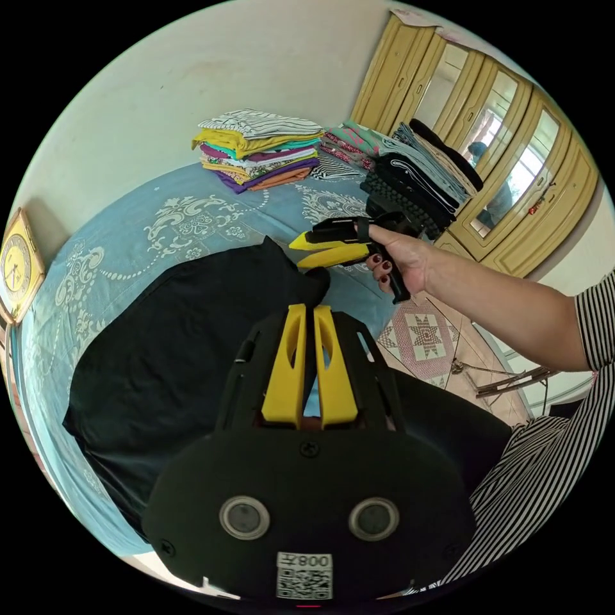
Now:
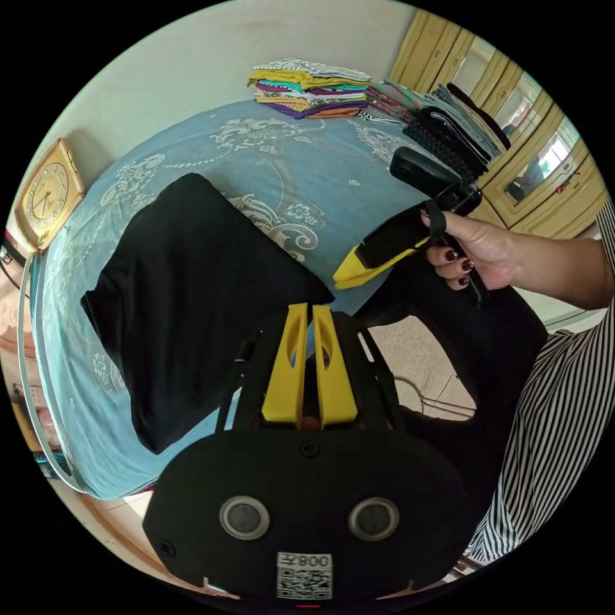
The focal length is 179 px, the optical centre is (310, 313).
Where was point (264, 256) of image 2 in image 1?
[184, 435]
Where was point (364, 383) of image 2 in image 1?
on the gripper
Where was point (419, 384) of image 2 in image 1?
hidden
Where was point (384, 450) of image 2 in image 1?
on the gripper
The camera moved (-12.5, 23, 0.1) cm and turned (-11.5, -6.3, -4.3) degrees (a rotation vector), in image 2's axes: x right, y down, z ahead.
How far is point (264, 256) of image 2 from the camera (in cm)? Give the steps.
Match in image 1: (184, 435)
Lens distortion: too large to triangulate
Depth ≈ 27.1 cm
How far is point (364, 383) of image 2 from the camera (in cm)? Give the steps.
Match in image 1: it moves with the camera, so can't triangulate
Depth ≈ 7.3 cm
